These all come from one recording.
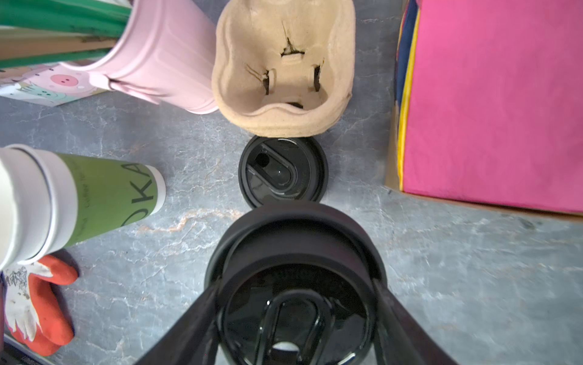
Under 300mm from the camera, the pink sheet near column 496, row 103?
yes
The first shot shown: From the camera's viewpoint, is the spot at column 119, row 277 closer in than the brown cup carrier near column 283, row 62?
no
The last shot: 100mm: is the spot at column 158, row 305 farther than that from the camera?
yes
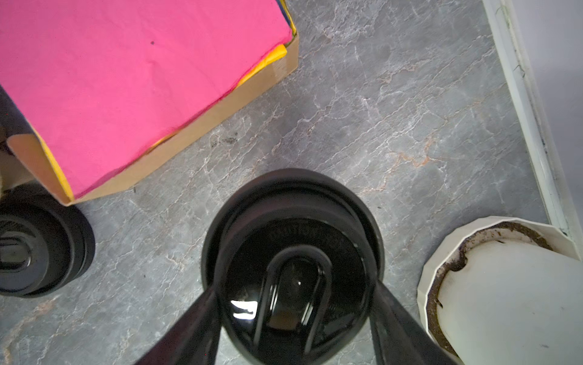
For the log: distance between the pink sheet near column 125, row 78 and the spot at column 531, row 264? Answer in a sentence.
They're about 345mm apart.
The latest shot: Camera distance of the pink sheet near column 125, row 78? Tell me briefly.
About 144mm from the camera.
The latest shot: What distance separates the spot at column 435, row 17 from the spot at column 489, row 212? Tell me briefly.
About 188mm, straight-line.
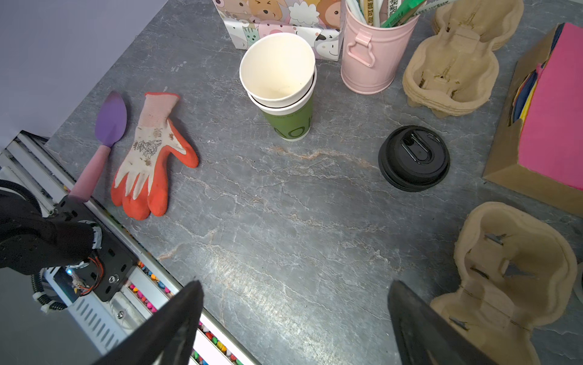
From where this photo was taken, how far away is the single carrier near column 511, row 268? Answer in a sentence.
I'd say 261mm.
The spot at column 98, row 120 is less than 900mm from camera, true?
yes
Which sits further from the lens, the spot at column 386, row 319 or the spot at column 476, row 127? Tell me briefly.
The spot at column 476, row 127, I'd say.
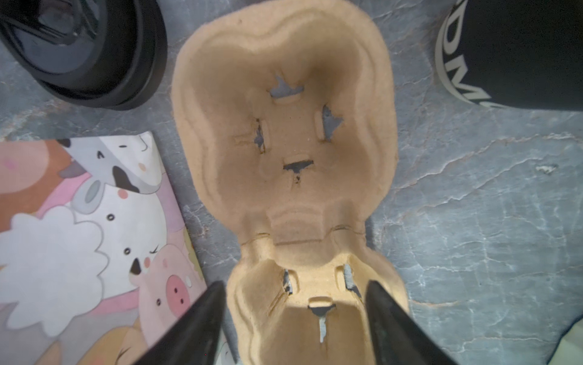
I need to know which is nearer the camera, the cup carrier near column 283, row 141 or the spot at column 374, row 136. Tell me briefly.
The spot at column 374, row 136, it seems.
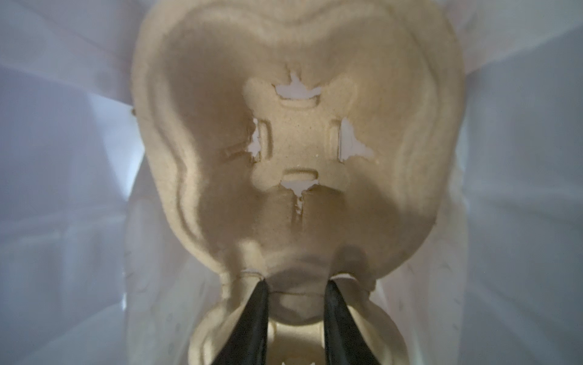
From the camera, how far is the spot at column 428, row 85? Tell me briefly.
Depth: 64mm.
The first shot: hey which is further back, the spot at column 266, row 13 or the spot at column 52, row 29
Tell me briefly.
The spot at column 266, row 13.
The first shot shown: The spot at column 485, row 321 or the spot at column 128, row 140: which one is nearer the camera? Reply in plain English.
The spot at column 485, row 321, by the look of it.
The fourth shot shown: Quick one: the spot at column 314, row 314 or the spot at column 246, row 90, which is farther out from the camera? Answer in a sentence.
The more distant is the spot at column 314, row 314.
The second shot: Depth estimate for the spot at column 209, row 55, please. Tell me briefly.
Approximately 140mm.
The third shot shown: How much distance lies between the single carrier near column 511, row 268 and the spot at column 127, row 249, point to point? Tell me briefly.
Around 554mm.
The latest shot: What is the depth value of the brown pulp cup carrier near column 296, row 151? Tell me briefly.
Around 108mm.
